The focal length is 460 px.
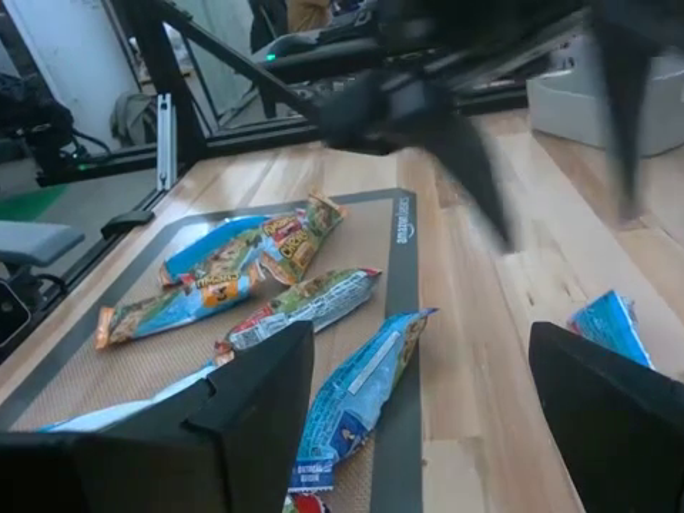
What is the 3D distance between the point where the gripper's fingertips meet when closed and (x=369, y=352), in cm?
16.3

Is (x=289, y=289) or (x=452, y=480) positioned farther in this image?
(x=289, y=289)

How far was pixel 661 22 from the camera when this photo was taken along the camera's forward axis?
153mm

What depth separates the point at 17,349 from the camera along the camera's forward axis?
39.8 centimetres

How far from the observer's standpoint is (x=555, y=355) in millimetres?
90

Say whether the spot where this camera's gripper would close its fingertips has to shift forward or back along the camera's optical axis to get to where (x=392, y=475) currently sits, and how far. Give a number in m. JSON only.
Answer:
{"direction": "forward", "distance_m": 0.119}

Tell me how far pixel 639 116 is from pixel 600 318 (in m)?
0.130

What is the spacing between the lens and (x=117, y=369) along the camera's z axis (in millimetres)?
347

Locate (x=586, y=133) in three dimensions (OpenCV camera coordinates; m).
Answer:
(0.280, -0.141, 0.508)

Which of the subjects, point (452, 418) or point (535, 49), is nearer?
point (535, 49)

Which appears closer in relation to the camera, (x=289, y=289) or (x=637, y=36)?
(x=637, y=36)

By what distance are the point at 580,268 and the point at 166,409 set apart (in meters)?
0.333

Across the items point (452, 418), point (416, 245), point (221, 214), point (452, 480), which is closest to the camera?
point (452, 480)

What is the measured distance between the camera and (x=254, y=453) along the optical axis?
0.232 ft

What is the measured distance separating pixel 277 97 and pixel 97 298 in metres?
0.417

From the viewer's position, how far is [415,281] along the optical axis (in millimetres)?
361

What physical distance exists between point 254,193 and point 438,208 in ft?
0.825

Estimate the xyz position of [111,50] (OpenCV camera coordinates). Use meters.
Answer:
(-1.868, -1.680, 3.928)

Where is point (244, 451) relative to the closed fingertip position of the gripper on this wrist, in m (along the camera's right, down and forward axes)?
(-0.033, 0.008, -0.041)

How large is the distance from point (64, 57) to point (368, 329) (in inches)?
170.70

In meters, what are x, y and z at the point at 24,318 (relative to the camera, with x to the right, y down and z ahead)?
(-0.278, 0.055, 0.428)

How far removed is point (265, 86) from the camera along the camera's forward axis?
2.335 feet

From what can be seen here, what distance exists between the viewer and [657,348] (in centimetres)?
25.4

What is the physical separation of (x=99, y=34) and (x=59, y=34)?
27.5 centimetres

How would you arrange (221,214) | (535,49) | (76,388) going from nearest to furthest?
(535,49) → (76,388) → (221,214)

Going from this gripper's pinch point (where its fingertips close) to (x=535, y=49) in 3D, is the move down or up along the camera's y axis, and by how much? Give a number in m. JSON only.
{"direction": "up", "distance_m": 0.106}

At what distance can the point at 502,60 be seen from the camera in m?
0.192
